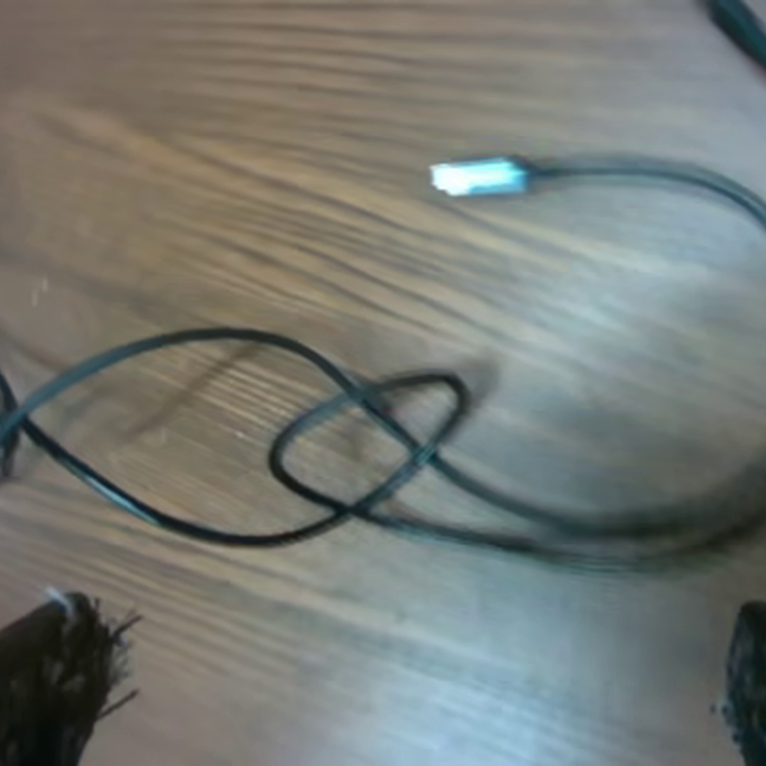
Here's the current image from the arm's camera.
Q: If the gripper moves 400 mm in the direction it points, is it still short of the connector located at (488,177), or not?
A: no
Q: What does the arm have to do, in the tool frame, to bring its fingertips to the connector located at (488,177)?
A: You'd move 0.8 in right, 1.4 in up and 7.2 in forward.
